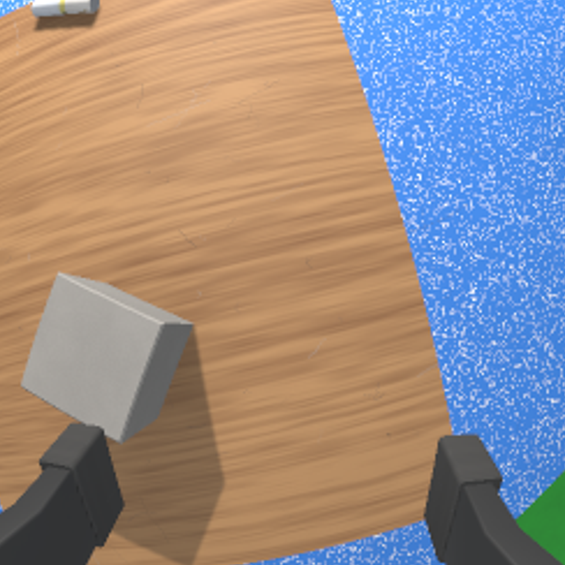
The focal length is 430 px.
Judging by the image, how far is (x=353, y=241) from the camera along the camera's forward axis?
21.0cm

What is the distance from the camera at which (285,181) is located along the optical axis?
214mm

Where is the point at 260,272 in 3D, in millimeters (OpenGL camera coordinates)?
(-11, 5, -210)

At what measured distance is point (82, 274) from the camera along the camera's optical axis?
8.31 inches

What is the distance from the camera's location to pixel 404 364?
20.4 cm

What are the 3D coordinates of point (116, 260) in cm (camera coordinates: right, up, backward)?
(-8.7, 1.2, -21.1)

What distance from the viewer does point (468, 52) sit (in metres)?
0.22

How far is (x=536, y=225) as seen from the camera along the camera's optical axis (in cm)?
21.0

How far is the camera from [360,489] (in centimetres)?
19.8

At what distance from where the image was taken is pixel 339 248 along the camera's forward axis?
0.21 m

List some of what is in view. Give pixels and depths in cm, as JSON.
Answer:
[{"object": "block", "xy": [105, 355], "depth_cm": 15.5}, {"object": "battery", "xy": [65, 5], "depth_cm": 21.7}]
